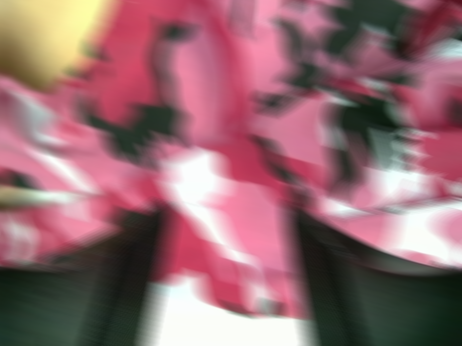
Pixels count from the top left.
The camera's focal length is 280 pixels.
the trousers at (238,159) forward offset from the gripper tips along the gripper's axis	10.6 cm
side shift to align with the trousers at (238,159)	right: 0.9 cm
